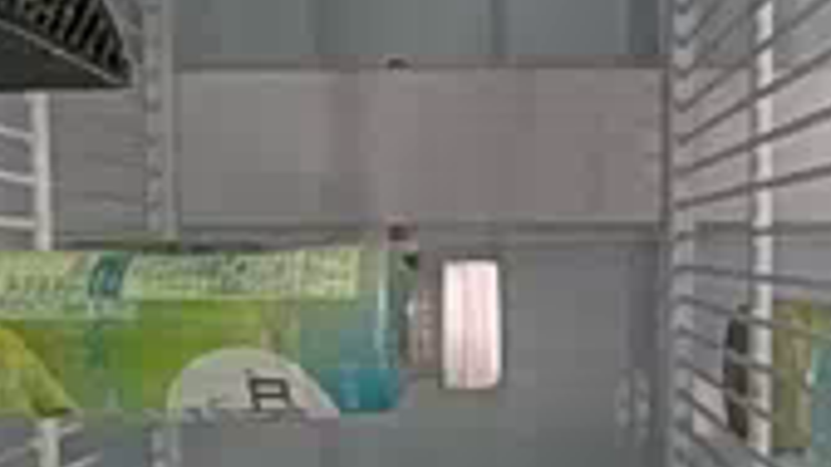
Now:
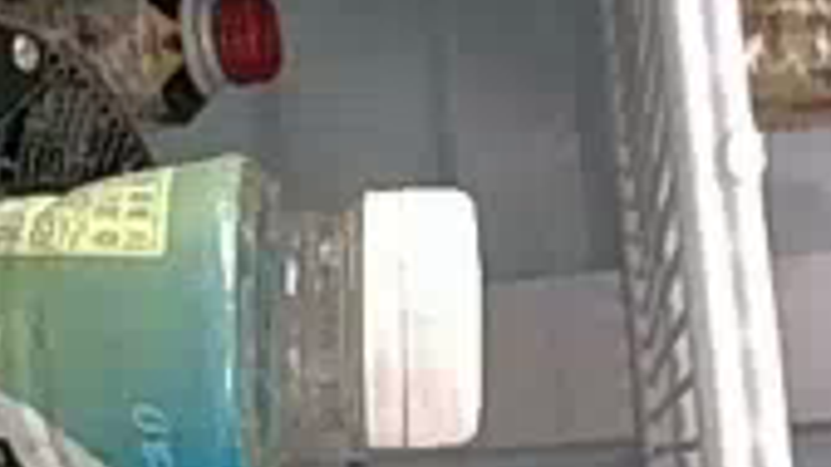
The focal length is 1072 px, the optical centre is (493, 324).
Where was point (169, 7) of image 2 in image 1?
out of view
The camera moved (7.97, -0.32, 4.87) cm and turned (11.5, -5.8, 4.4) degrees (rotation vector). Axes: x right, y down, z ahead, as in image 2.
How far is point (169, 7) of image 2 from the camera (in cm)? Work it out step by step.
In image 1: out of view, so can't triangulate
Depth ≈ 41.7 cm
